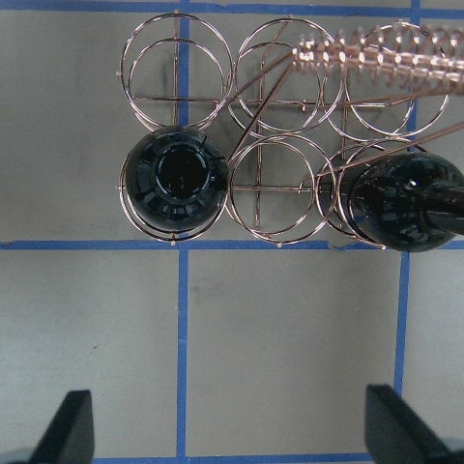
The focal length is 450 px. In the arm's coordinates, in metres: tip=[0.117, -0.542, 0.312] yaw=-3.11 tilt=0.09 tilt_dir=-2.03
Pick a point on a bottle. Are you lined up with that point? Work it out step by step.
Bottle: at (176, 169)
Going straight down, the gripper lands at: (192, 277)
Error right in the image ≈ -0.015 m
Error up in the image ≈ 0.094 m
Image right, in the arm's axes = (cos(yaw), sin(yaw)) = (cos(-3.11), sin(-3.11)) = (-1.000, -0.032)
Image up, in the arm's axes = (-sin(yaw), cos(yaw)) = (0.032, -1.000)
Move = error right × image right + error up × image up = -0.015 × (-1.000, -0.032) + 0.094 × (0.032, -1.000) = (0.018, -0.094) m
Target = tip + move = (0.117, -0.542) + (0.018, -0.094) = (0.135, -0.636) m
Length of the move = √(0.018² + (-0.094)²) = 0.096 m
Lined up (within 0.02 m)? 0.096 ≥ 0.02, so no
